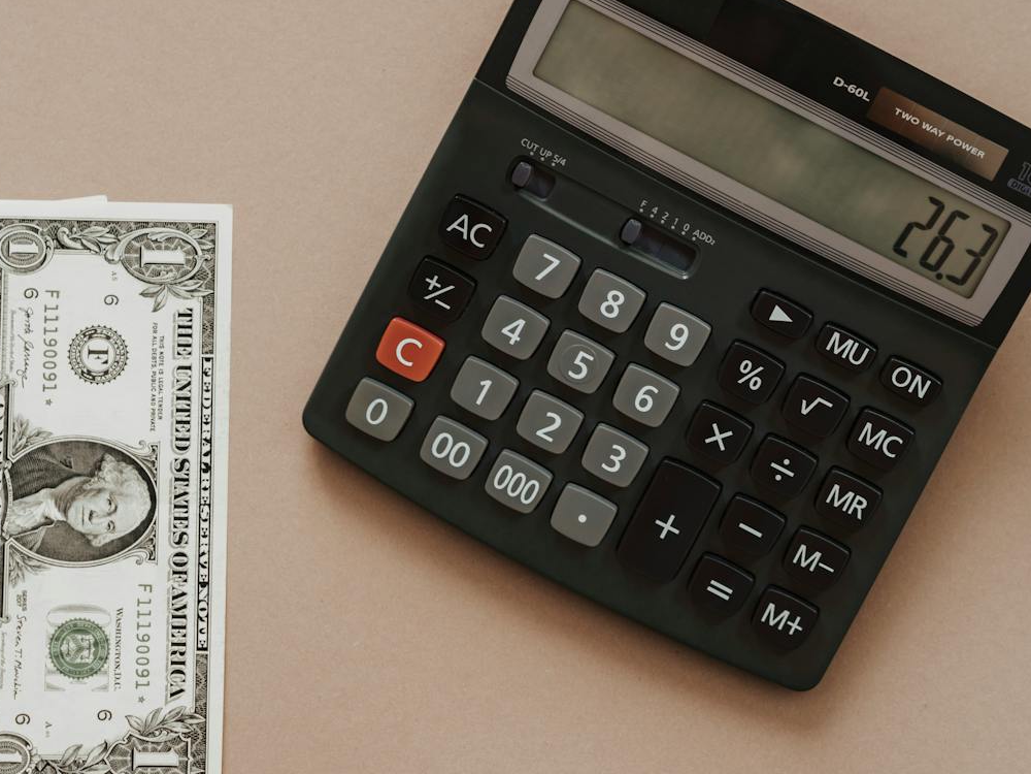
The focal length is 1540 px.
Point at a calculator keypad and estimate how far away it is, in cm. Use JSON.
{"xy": [643, 462], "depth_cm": 38.3}
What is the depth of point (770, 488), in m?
0.381
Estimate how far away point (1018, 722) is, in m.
0.401
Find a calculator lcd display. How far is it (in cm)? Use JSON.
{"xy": [771, 148], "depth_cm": 38.1}
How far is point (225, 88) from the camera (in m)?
0.405
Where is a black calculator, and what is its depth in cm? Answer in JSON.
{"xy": [693, 300], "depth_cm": 38.4}
